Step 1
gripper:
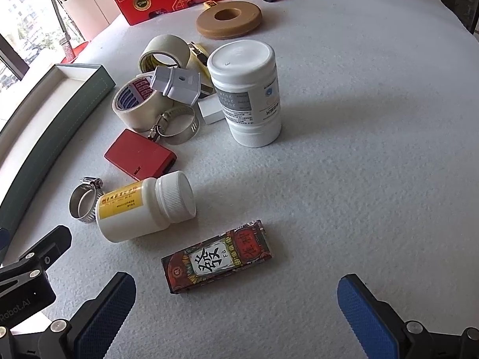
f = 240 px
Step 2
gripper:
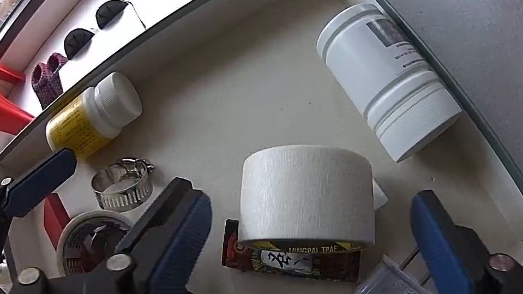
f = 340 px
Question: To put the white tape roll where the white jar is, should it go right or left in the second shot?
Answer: right

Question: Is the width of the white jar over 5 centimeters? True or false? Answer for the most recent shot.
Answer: False.

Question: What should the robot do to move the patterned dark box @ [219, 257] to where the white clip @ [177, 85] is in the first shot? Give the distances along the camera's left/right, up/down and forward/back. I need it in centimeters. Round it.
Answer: left 4, then up 13, then forward 4

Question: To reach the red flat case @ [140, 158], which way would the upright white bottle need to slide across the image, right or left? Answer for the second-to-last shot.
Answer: left

